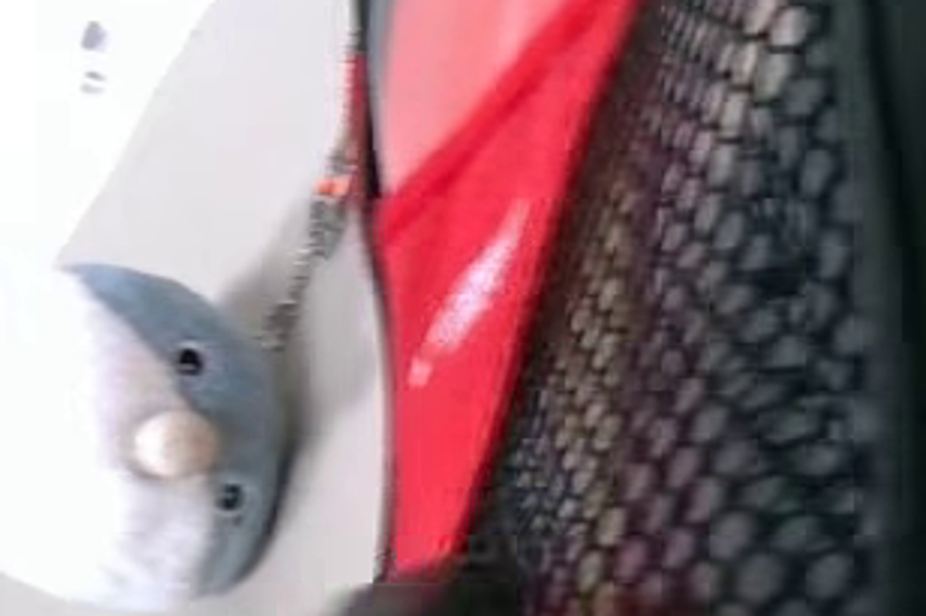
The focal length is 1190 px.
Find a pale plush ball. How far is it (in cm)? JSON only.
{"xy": [103, 413], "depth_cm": 24.1}
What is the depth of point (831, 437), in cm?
8.5
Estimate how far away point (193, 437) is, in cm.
24.4
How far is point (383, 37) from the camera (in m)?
0.215
